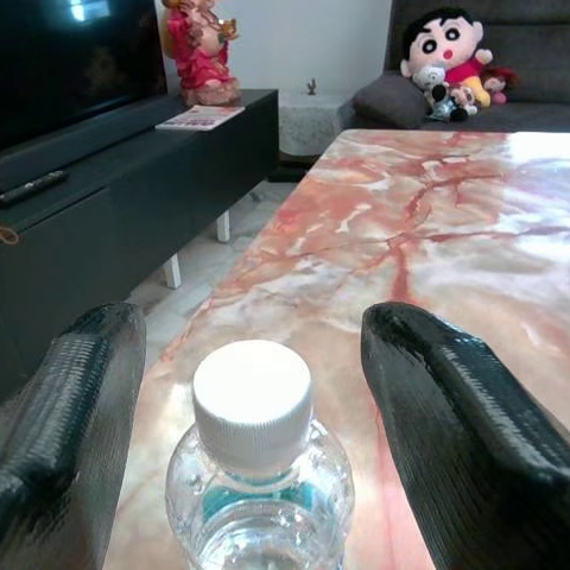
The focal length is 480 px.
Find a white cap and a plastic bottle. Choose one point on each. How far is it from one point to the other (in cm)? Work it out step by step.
White cap: pixel (253, 391), depth ≈ 10.7 cm
Plastic bottle: pixel (260, 493), depth ≈ 11.8 cm
Gap in the image plane ≈ 2.8 cm
Depth gap = 11.8 − 10.7 = 1.1 cm
Distance = √(gap in the image plane² + depth gap²) = √(2.8² + 1.1²) = 3.0 cm
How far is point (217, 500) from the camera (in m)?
0.122
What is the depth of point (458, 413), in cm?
6.4
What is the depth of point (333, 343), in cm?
34.0
